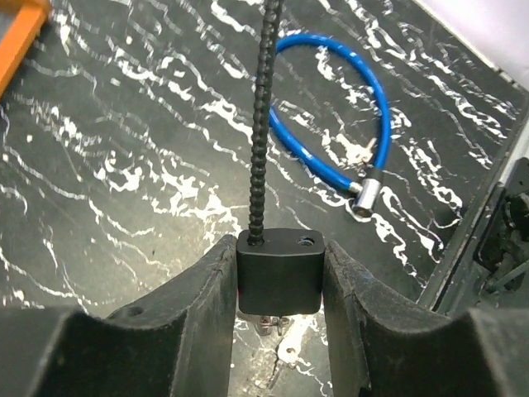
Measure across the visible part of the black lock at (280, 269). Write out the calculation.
Physical size ~ 3.4 cm
Endpoints: (280, 228), (280, 316)
Apparent size = 316 - 228 = 88 px
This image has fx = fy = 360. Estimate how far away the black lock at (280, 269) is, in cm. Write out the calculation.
Distance = focal length * physical size / apparent size = 360 * 3.4 / 88 = 13.9 cm
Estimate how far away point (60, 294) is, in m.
0.305
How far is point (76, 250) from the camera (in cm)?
32.0
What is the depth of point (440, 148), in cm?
49.1
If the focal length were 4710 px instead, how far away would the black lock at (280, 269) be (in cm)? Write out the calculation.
Distance = focal length * physical size / apparent size = 4710 * 3.4 / 88 = 182.0 cm
